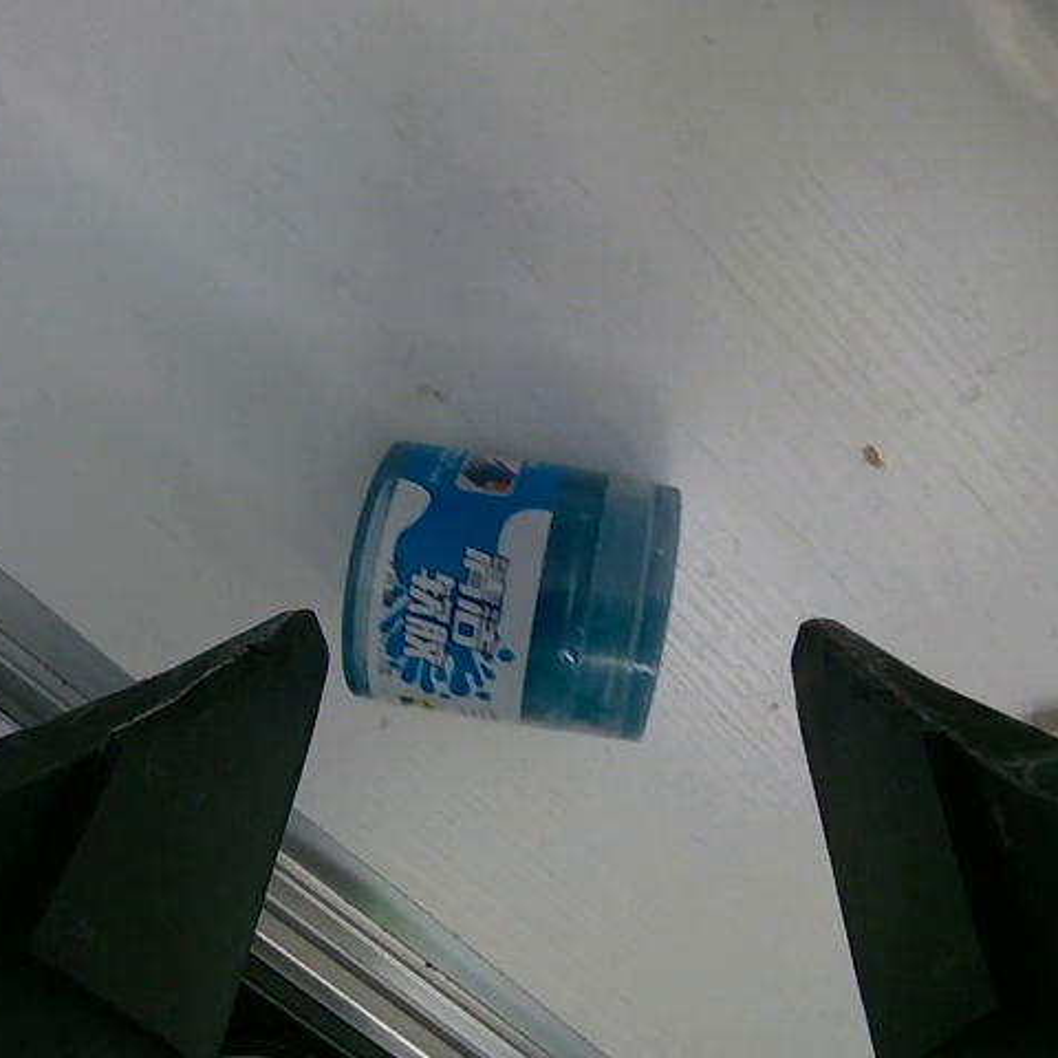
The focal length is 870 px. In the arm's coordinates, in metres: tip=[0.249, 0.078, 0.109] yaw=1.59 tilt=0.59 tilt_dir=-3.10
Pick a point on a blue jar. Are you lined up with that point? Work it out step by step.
Blue jar: pixel (510, 583)
Spot straight below the gripper: (564, 564)
Error right in the picture: about -0.012 m
Error up in the picture: about -0.004 m
Picture right, in the arm's axes = (cos(yaw), sin(yaw)) = (cos(1.59), sin(1.59)) = (-0.019, 1.000)
Picture up, in the arm's axes = (-sin(yaw), cos(yaw)) = (-1.000, -0.019)
Move = error right * picture right + error up * picture up = -0.012 * (-0.019, 1.000) + (-0.004) * (-1.000, -0.019) = (0.004, -0.012) m
New position = tip + move = (0.249, 0.078) + (0.004, -0.012) = (0.253, 0.066) m
Distance to move = sqrt(0.004^2 + (-0.012)^2) = 0.013 m
Lined up (within 0.02 m)? 0.013 < 0.02, so yes
